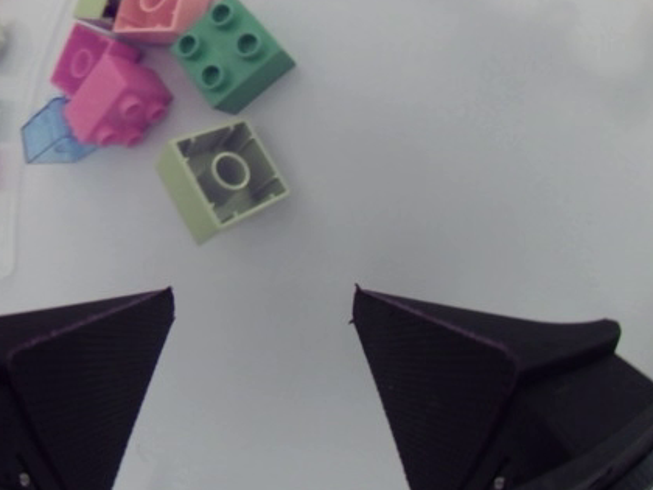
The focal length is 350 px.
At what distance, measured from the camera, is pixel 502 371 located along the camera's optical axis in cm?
4.6

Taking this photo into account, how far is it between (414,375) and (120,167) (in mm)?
144

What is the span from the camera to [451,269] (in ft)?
0.41

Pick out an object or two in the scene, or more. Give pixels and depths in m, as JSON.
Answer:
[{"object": "pale green brick", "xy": [223, 181], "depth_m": 0.112}]

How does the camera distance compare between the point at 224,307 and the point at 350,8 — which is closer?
the point at 350,8

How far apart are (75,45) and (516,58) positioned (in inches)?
7.17

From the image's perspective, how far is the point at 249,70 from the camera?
0.10 meters

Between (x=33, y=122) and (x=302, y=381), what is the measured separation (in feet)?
0.55

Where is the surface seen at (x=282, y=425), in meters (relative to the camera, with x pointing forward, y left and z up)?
(0.153, 0.018, -0.087)

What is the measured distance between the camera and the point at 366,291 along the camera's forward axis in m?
0.10

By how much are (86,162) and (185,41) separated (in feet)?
0.28

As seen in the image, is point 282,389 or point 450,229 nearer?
point 450,229

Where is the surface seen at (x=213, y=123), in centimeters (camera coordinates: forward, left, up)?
(12.6, 4.3, 4.7)

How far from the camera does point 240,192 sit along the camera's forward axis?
0.364ft

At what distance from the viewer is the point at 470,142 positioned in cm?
11.4

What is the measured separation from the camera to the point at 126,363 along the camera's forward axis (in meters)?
0.07

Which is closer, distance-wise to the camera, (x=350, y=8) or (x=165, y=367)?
(x=350, y=8)

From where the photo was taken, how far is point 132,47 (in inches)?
4.50
